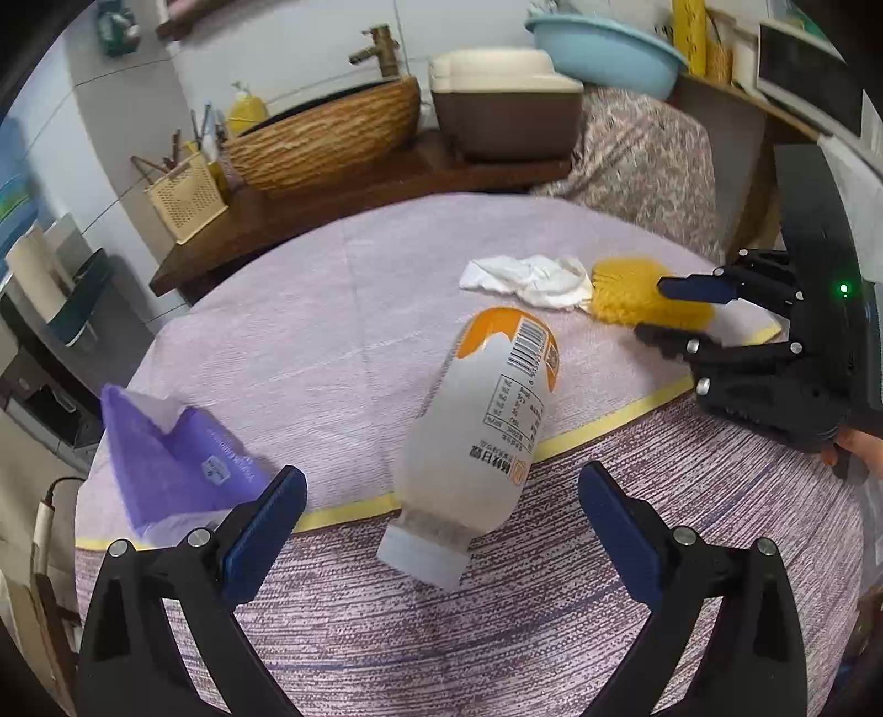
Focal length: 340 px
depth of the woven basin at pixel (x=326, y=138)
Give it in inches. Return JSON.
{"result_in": 15.6}
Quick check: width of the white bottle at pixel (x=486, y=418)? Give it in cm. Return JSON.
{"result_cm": 5.6}
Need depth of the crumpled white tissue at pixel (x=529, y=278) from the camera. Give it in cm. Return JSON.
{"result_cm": 23.5}
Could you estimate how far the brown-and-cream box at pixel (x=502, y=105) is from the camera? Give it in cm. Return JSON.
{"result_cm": 35.0}
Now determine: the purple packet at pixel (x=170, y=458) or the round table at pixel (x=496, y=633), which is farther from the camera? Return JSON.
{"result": "purple packet"}
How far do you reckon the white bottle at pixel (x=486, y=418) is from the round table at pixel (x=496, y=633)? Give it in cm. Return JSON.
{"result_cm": 11.4}
